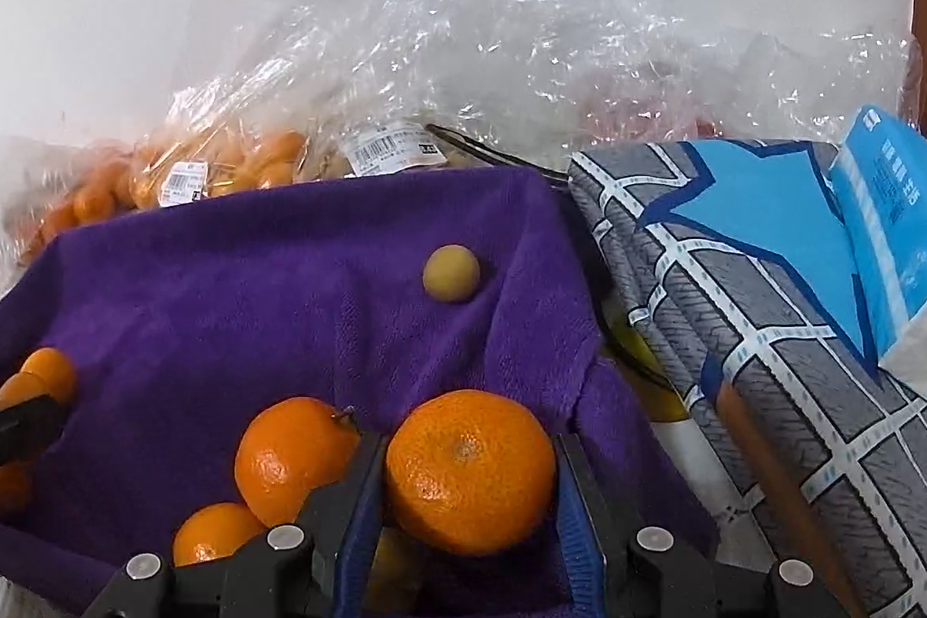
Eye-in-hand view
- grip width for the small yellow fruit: 0.025 meters
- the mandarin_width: 0.038 meters
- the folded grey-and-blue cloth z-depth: 0.112 meters
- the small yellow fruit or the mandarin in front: the mandarin
